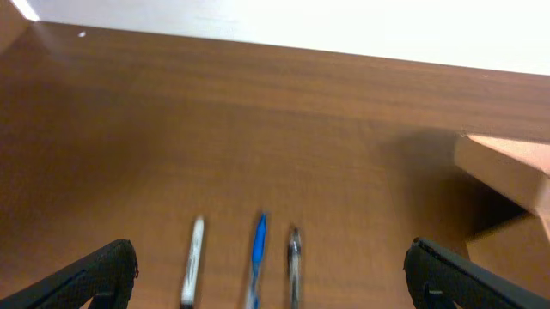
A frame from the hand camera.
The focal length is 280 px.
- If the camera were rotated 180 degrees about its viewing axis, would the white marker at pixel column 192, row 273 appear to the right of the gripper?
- yes
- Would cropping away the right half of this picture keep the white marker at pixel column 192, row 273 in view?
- yes
